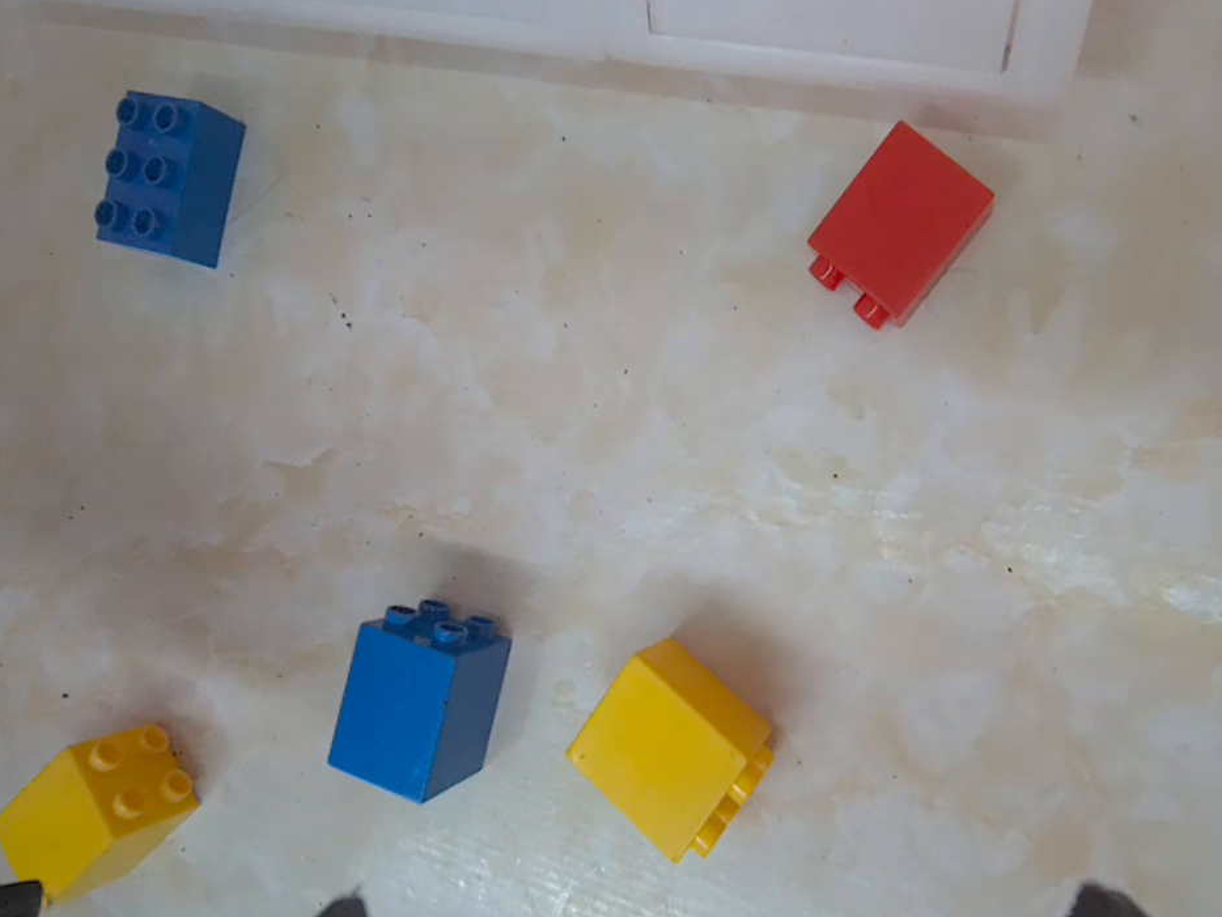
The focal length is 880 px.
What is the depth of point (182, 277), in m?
0.307
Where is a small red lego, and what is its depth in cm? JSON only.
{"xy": [906, 220], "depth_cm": 22.9}
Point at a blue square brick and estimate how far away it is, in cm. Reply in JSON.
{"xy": [173, 165], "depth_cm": 28.4}
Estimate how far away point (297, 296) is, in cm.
29.4
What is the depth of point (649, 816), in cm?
22.1
